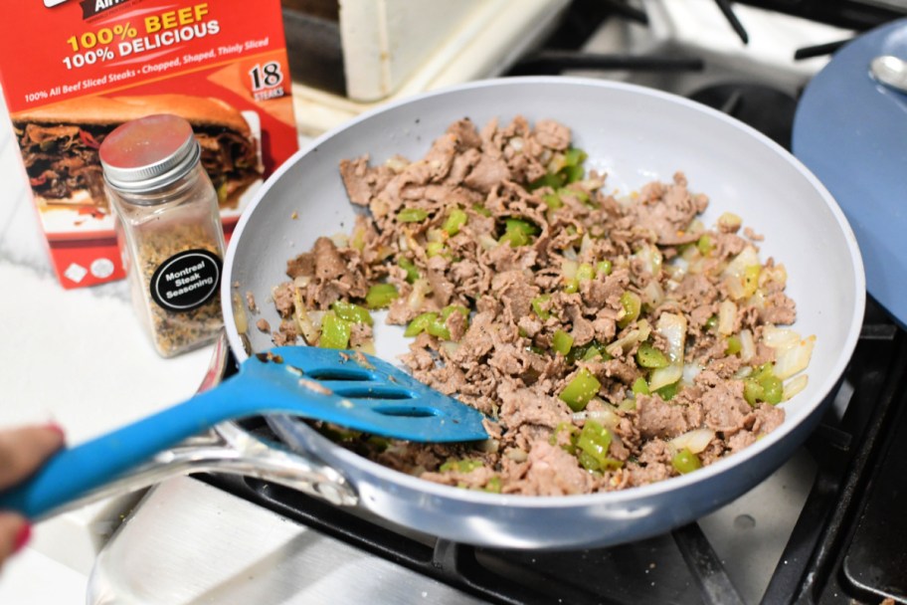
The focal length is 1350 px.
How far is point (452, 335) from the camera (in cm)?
63.0
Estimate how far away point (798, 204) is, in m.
0.649
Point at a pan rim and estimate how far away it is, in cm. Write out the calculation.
Location: (619, 494)
Edges: (226, 290), (857, 329)
Apparent size = sqrt((857 - 226)^2 + (329 - 290)^2) = 632 px
Real size: about 24.5 cm
Depth = focal length * real size / apparent size = 1350 * 24.5 / 632 = 52.3 cm
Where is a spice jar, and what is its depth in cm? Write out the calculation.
Location: (166, 230)
Edges: (146, 116), (188, 349)
Apparent size = sqrt((188 - 146)^2 + (349 - 116)^2) = 237 px
Real size: about 10.9 cm
Depth = focal length * real size / apparent size = 1350 * 10.9 / 237 = 62.1 cm
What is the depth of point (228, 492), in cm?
59.9
